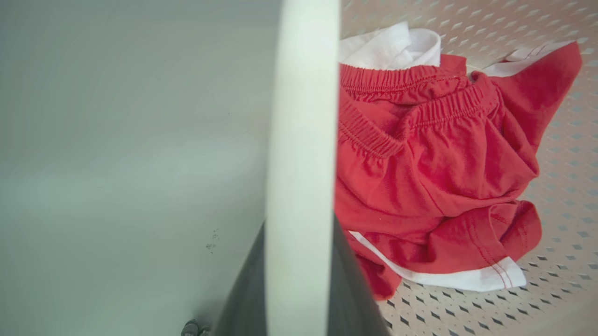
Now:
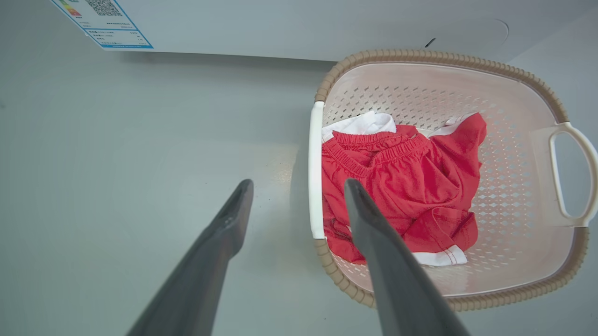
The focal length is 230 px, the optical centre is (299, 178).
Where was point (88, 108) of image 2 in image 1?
out of view
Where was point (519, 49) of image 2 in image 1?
out of view
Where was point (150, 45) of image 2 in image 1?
out of view
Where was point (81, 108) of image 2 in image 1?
out of view
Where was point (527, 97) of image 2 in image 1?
out of view
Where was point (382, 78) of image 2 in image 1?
out of view
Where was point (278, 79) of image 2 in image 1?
out of view
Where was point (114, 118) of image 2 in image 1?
out of view
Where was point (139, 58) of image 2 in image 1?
out of view
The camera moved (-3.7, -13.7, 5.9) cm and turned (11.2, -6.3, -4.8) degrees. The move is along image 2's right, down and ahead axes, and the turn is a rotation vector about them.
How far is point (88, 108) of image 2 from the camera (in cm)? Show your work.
Match in image 1: out of view, so can't triangulate
Depth ≈ 30.3 cm
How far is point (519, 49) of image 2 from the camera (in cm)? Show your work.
Match in image 1: out of view, so can't triangulate
Depth ≈ 30.1 cm
